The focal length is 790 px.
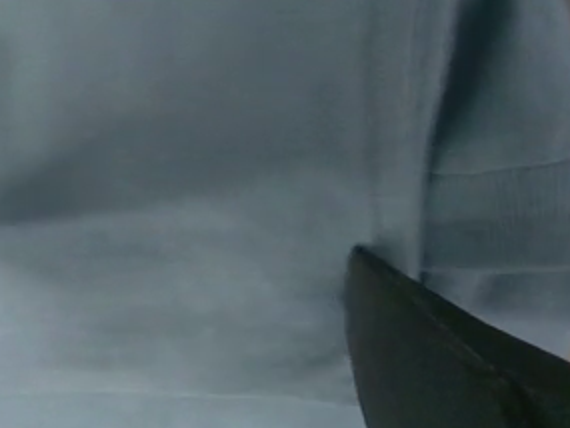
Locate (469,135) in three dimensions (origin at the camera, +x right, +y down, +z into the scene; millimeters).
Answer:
(30, -13, 137)

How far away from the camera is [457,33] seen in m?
0.128

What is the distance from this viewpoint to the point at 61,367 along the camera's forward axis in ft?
0.585

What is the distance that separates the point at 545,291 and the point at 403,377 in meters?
0.045

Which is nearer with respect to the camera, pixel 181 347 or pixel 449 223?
pixel 449 223

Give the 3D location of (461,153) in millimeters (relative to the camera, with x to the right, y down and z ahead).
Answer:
(29, -10, 139)

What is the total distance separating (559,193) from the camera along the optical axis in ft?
0.455

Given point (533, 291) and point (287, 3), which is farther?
point (533, 291)

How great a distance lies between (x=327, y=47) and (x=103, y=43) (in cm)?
3.9

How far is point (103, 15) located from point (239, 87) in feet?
0.089

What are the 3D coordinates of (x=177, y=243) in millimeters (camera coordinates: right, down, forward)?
(-22, 6, 155)

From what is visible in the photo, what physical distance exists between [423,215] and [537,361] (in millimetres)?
49

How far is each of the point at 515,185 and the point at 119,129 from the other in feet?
0.229

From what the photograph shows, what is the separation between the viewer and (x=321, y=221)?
14.8cm

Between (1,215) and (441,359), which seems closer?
(441,359)

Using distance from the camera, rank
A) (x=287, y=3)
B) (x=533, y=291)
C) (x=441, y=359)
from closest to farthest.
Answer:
(x=441, y=359), (x=287, y=3), (x=533, y=291)

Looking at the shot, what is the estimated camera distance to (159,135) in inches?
5.60

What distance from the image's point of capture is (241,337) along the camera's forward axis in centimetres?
16.6

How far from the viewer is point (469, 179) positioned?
0.461 ft

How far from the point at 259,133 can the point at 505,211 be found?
44 millimetres

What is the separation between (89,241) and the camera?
157 millimetres

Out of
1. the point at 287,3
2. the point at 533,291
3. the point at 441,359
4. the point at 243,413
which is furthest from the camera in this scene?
the point at 243,413

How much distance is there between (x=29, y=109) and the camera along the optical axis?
0.143 meters
